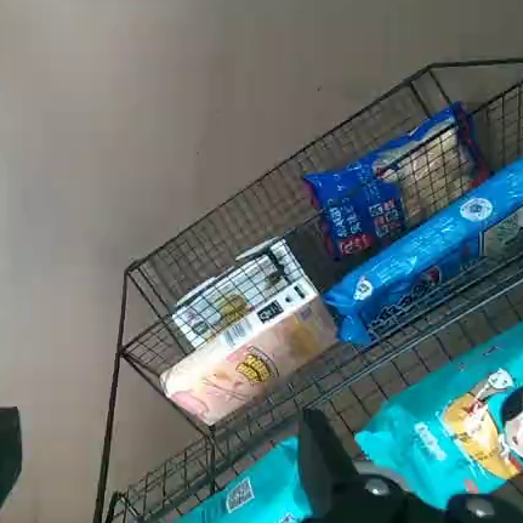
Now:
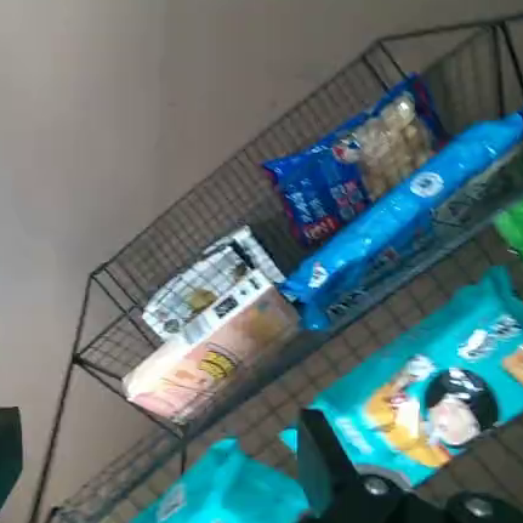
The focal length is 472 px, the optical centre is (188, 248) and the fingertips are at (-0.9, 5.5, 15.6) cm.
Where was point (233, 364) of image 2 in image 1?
[269, 370]
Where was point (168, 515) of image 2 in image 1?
[238, 505]
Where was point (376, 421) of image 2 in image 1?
[455, 429]
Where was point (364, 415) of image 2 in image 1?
[442, 422]
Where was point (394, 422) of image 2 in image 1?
[472, 432]
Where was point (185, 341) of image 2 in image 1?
[226, 342]
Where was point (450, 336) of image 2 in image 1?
out of view
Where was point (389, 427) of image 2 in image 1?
[467, 436]
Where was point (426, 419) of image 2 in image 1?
[503, 431]
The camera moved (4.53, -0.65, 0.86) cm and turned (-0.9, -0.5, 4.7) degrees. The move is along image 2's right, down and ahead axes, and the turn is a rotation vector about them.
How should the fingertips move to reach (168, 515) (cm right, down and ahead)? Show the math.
Match in image 1: (238, 505)
Lens distortion: small
Without the rotation = (238, 505) rotated by (0.9, 0.5, -4.7) degrees = (262, 491)
Parallax in x = 262 − 168 = 94 px
Pixels from centre = 262 − 188 = 74 px
Depth = (focal length × move right − pixels from centre × move ahead) ÷ parallax = (472 × 4.53 − 74 × 0.86) ÷ 94 = (2138.16 − 63.64) ÷ 94 = 2074.52 ÷ 94 = 22.1 cm
Right of the camera = (x − centre x) × depth ÷ focal length = (168 − 188) × 22.1 ÷ 472 = -0.9 cm
Down from the camera = (y − centre y) × depth ÷ focal length = (515 − 248) × 22.1 ÷ 472 = 12.5 cm
From the fingertips = (right, down, depth) − fingertips = (-0.9, 12.5, 22.1) − (-0.9, 5.5, 15.6) = (0.0, 7.0, 6.5) cm
Between the fingers? no
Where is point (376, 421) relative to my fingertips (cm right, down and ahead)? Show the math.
Match in image 1: (455, 429)
Lens distortion: small
Without the rotation = (455, 429) rotated by (0.9, 0.5, -4.7) degrees = (473, 399)
Parallax in x = 473 − 376 = 97 px
Pixels from centre = 473 − 188 = 285 px
Depth = (focal length × move right − pixels from centre × move ahead) ÷ parallax = (472 × 4.53 − 285 × 0.86) ÷ 97 = (2138.16 − 245.1) ÷ 97 = 1893.06 ÷ 97 = 19.5 cm
Right of the camera = (x − centre x) × depth ÷ focal length = (376 − 188) × 19.5 ÷ 472 = 7.8 cm
Down from the camera = (y − centre y) × depth ÷ focal length = (421 − 248) × 19.5 ÷ 472 = 7.1 cm
From the fingertips = (right, down, depth) − fingertips = (7.8, 7.1, 19.5) − (-0.9, 5.5, 15.6) = (8.7, 1.6, 3.9) cm
Between the fingers? no
